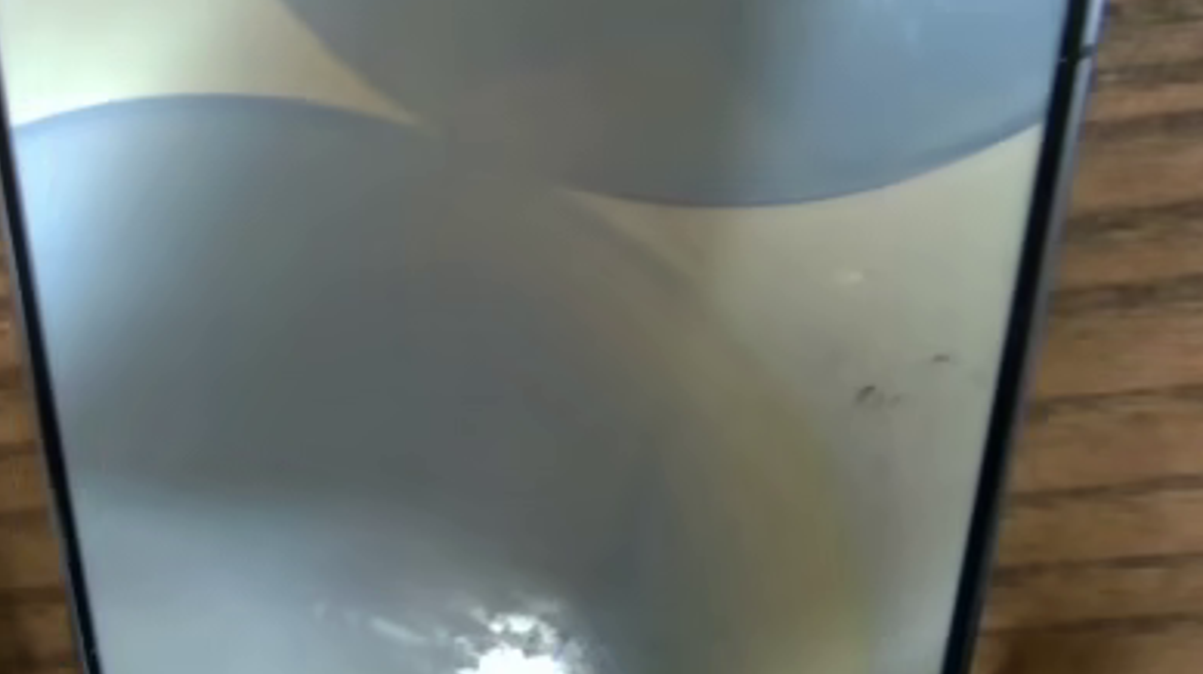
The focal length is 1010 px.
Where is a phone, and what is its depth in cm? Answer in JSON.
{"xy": [527, 153], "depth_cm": 7.6}
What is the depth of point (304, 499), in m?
0.09
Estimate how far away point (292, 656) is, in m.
0.09
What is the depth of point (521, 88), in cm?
7.4
